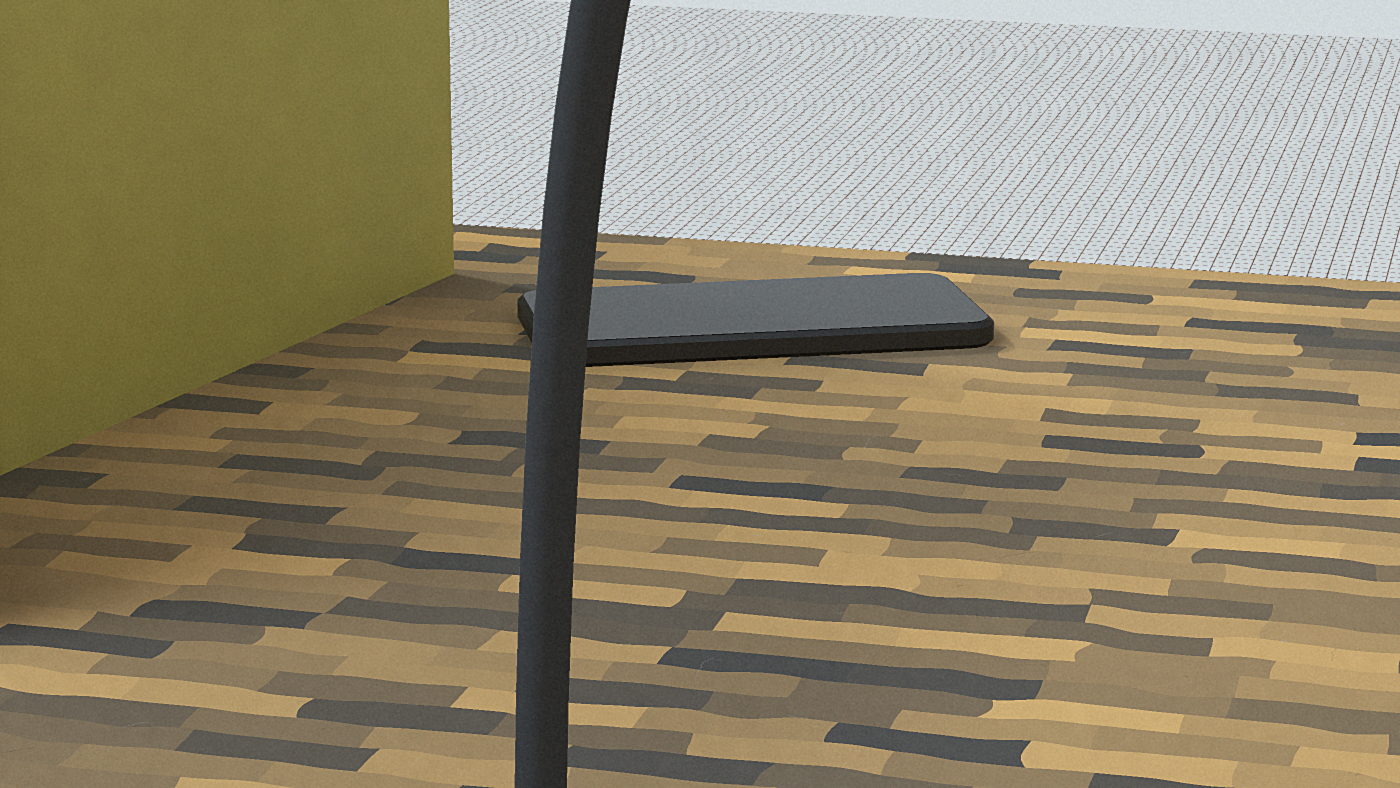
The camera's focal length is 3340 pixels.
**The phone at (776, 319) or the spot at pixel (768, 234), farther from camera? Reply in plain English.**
The spot at pixel (768, 234) is further away.

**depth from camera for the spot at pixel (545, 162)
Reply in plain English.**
Roughly 4359 mm.

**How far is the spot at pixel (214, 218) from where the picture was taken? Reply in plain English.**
974 mm or so.

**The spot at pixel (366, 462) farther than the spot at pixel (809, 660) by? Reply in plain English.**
The spot at pixel (366, 462) is farther by 147 mm.

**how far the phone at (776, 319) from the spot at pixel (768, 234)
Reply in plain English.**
Straight line: 2948 mm.

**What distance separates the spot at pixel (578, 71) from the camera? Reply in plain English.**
It's roughly 483 mm from the lens.

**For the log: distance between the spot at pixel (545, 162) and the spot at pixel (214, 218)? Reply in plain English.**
It's about 3395 mm.

